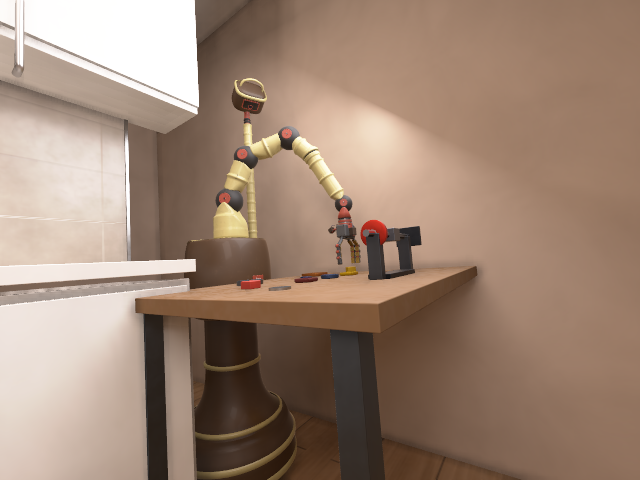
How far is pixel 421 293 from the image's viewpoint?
545mm

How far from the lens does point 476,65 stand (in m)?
1.199

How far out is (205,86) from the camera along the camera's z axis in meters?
2.302

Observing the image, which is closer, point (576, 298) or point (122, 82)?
point (576, 298)

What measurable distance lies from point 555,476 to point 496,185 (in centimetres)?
106.7

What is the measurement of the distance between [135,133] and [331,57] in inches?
77.45

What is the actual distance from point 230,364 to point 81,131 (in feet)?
3.854

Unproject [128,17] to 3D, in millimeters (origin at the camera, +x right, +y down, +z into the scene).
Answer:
(-757, -879, 1148)

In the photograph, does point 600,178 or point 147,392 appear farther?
point 600,178

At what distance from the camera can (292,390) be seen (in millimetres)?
1726

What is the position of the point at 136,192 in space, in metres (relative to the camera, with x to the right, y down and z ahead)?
(-1.607, -0.416, 2.545)

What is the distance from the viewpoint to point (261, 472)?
111.3cm

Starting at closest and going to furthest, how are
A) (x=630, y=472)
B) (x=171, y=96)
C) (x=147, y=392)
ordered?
(x=147, y=392)
(x=630, y=472)
(x=171, y=96)

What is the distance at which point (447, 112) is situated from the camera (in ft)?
4.134

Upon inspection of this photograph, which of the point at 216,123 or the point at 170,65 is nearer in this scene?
the point at 170,65

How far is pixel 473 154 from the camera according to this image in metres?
1.199

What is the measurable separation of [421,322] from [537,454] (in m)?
0.585

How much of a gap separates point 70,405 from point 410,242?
102.9cm

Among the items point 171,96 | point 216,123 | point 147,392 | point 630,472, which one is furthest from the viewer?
point 216,123

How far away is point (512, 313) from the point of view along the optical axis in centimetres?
111.0

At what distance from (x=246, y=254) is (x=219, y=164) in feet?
3.953

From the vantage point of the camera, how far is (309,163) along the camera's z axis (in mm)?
1354

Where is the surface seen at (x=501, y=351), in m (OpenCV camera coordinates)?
(0.704, 0.433, 1.128)
